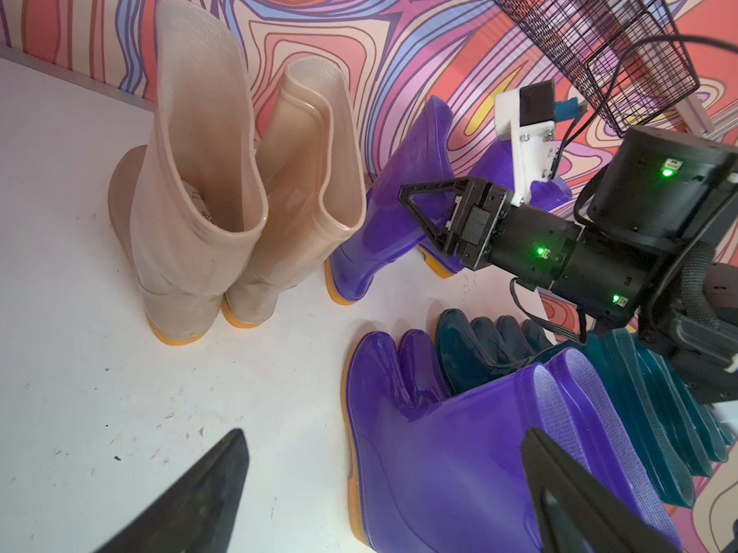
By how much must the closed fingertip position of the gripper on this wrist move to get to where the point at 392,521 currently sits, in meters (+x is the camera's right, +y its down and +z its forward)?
(0.021, 0.193, 0.232)

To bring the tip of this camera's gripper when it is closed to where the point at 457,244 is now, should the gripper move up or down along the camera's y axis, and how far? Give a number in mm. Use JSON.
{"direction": "up", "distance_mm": 76}

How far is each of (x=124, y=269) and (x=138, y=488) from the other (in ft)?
0.692

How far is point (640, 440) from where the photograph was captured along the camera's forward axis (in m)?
0.299

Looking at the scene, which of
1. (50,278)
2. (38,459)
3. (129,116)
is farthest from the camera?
(129,116)

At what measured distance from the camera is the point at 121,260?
0.365 meters

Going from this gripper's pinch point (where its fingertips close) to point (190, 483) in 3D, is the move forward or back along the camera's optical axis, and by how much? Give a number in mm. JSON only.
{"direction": "back", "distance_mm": 22}

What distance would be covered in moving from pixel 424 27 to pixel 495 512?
1.829 feet

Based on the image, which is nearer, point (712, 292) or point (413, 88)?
point (712, 292)

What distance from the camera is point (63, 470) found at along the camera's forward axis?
0.280 meters

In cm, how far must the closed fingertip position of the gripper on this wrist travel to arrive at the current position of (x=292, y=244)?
16.0

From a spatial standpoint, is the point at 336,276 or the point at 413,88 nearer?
the point at 336,276

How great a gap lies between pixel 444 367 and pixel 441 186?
13.32 inches

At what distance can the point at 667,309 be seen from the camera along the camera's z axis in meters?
0.194

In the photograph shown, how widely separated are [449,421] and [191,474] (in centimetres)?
25.2

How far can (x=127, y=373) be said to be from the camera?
0.327m

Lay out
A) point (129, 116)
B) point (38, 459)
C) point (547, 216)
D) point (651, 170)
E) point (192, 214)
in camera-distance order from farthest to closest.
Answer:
point (129, 116) → point (38, 459) → point (547, 216) → point (651, 170) → point (192, 214)

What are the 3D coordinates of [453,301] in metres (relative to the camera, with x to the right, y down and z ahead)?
(0.181, 0.048, 0.646)

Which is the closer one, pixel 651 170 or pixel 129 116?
pixel 651 170

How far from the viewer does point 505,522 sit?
22.7 centimetres

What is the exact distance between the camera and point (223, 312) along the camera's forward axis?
15.52 inches

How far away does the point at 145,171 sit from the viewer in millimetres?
182

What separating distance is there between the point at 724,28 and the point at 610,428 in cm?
67.0

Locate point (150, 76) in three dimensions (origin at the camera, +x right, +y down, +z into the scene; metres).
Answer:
(-0.314, -0.271, 0.459)

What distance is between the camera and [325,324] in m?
0.467

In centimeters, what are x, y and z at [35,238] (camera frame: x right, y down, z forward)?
(-34.1, -3.7, 33.4)

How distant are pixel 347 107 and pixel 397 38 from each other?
0.996 ft
